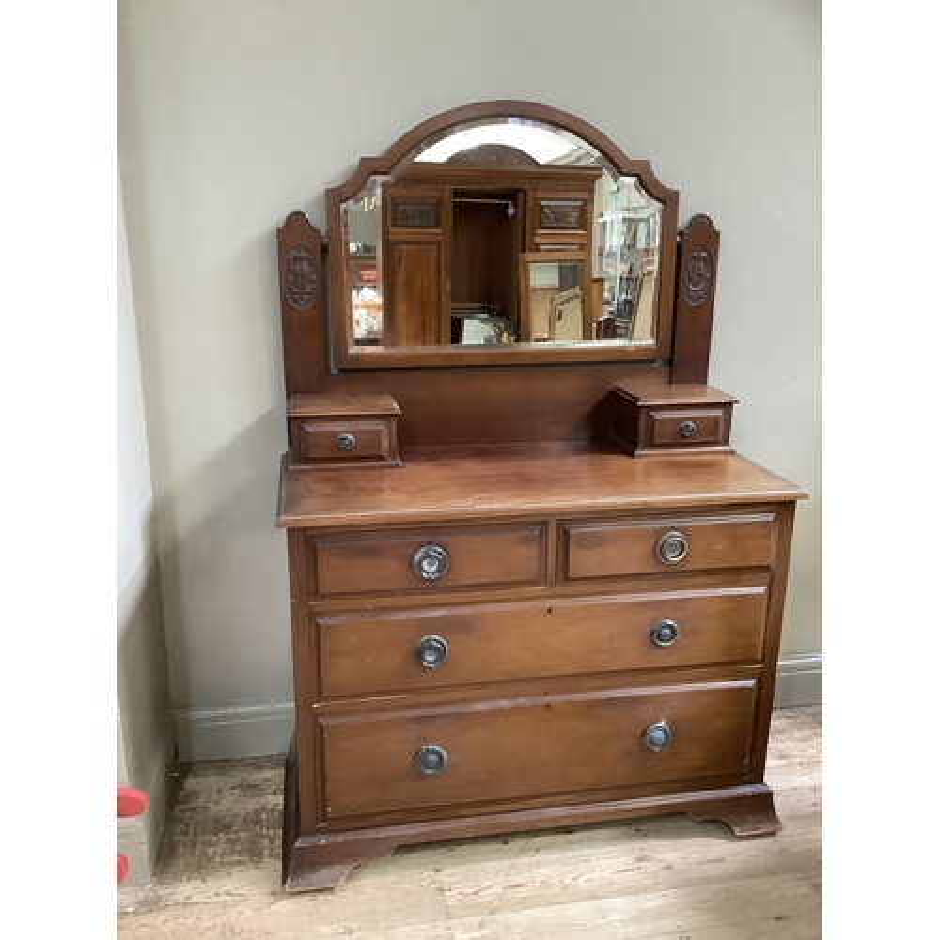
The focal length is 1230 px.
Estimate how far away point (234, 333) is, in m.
2.643
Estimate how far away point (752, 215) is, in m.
2.768
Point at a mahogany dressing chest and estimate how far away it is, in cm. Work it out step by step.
Pixel: (514, 502)
Opposite edges: (491, 102), (536, 824)
Size in the image = √((536 − 491)² + (824 − 102)²) = 723 px
Physical size ≈ 147.8 cm
Distance from the camera = focal length × physical size ÷ size in the image = 1230 × 147.8 ÷ 723 = 251.4 cm
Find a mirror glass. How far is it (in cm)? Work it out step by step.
Pixel: (502, 243)
Opposite edges: (344, 247), (660, 243)
Size in the image = √((660 − 344)² + (247 − 243)²) = 316 px
Physical size ≈ 67.0 cm
Distance from the camera = focal length × physical size ÷ size in the image = 1230 × 67.0 ÷ 316 = 260.8 cm
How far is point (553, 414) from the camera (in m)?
2.757
